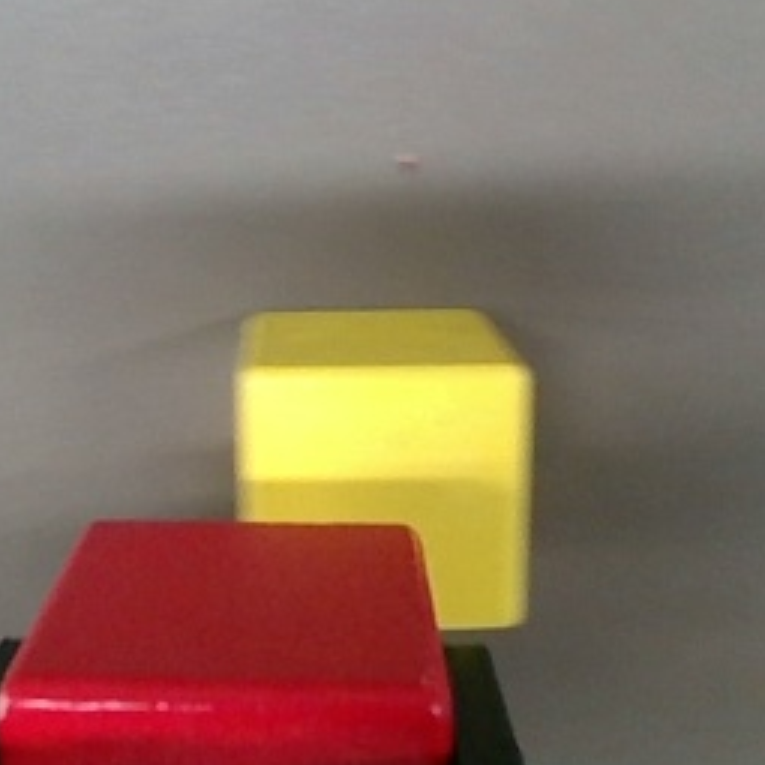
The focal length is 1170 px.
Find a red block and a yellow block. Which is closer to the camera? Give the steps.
Red block: pixel (220, 751), depth ≈ 12.7 cm
Yellow block: pixel (385, 448), depth ≈ 20.2 cm
Compare the depths: 12.7 < 20.2
Answer: red block
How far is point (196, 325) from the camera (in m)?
0.248
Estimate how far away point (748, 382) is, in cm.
25.3
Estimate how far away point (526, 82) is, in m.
0.240
